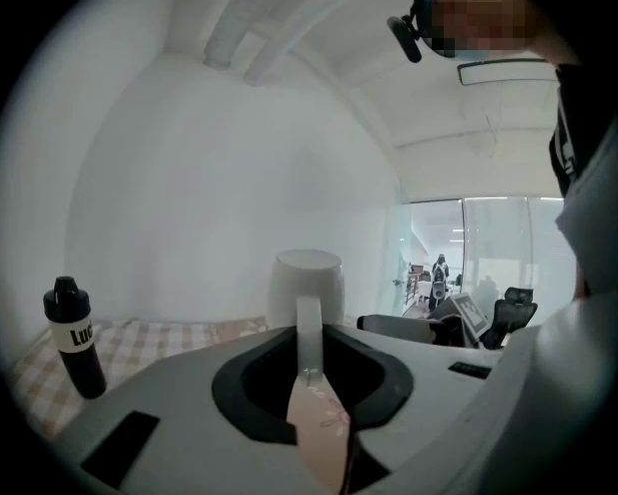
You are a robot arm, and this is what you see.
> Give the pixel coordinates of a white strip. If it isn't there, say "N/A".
(309, 326)
